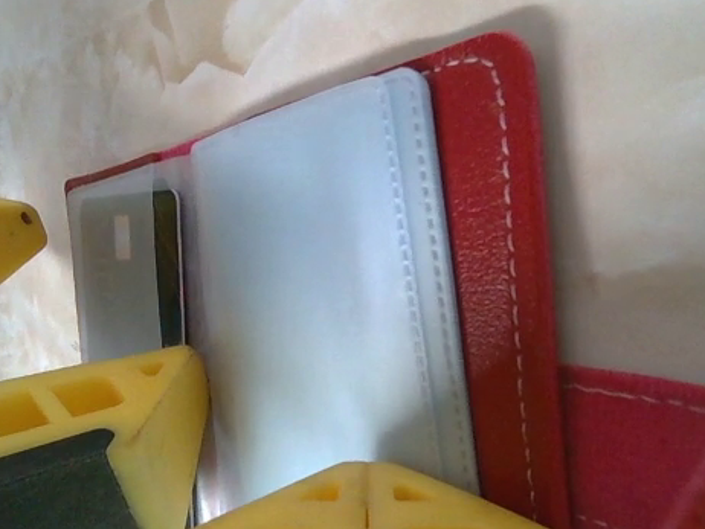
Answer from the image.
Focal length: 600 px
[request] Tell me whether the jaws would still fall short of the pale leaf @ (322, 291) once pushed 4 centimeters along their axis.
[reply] No.
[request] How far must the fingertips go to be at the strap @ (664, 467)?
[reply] 4.4 centimeters.
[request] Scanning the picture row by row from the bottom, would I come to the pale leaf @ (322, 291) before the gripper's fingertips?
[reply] No.
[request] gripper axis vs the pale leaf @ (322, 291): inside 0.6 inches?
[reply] No.
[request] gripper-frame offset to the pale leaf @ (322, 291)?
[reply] Left: 0.8 centimeters / up: 2.6 centimeters / forward: 1.7 centimeters.
